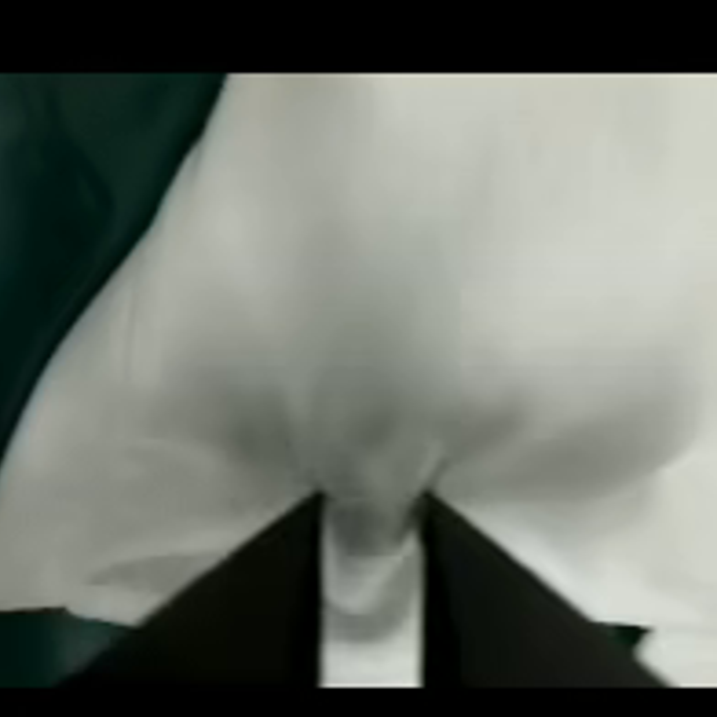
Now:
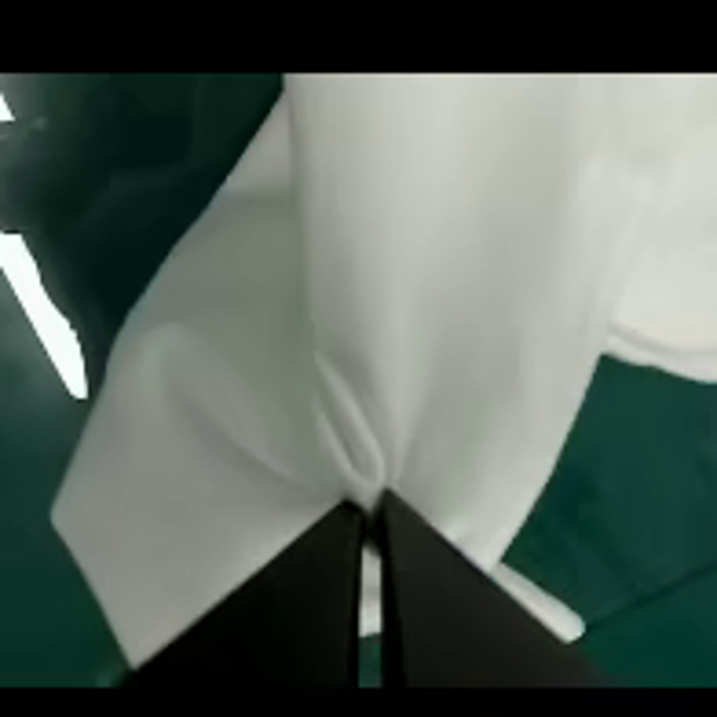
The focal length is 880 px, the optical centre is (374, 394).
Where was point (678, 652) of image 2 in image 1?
out of view
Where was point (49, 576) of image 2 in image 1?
out of view
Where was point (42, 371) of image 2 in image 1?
out of view
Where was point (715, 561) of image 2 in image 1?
out of view
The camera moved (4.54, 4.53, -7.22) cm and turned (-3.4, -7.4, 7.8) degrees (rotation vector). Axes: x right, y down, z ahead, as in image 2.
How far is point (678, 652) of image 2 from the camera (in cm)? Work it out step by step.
In image 1: out of view, so can't triangulate
Depth by eye ~ 42.6 cm
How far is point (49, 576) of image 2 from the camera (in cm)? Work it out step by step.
In image 1: out of view, so can't triangulate
Depth by eye ~ 31.1 cm
